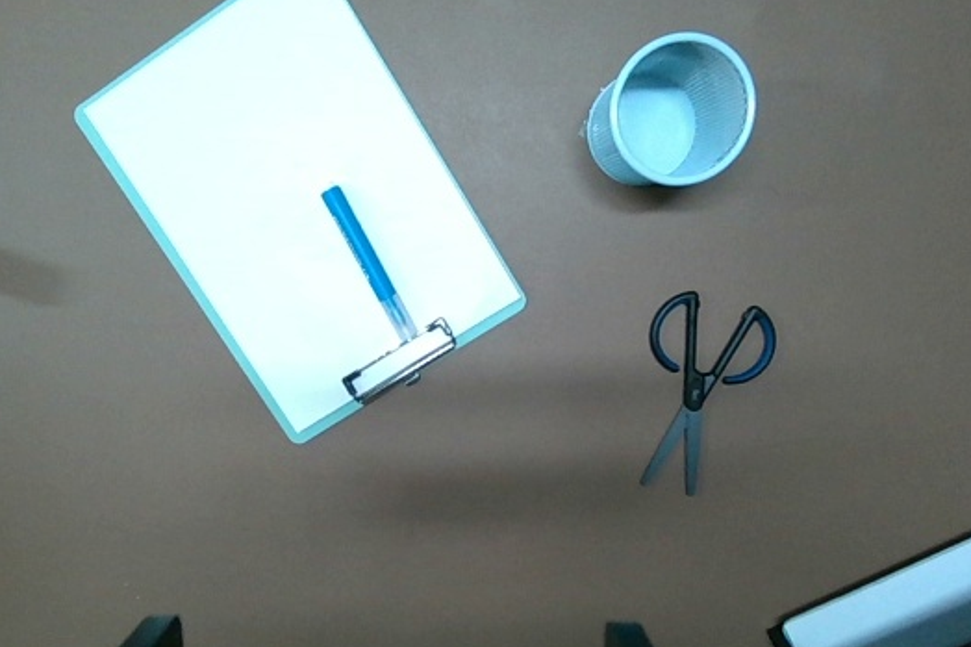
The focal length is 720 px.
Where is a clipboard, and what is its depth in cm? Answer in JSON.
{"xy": [271, 106], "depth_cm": 53.8}
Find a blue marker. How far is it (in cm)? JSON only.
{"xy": [338, 204], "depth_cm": 53.5}
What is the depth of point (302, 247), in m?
0.557
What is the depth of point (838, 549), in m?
0.590
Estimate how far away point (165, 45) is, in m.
0.533
